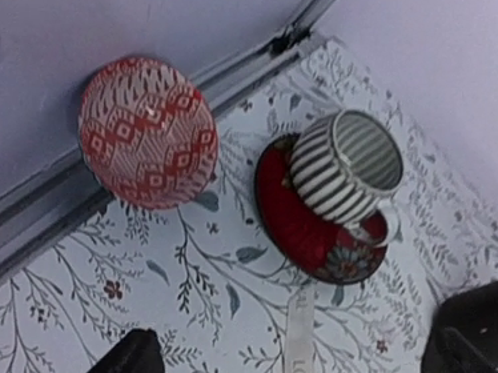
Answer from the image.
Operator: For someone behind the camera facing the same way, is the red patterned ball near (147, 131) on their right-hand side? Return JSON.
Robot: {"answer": "no"}
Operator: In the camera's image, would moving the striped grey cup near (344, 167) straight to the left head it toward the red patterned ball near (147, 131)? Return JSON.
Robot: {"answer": "yes"}
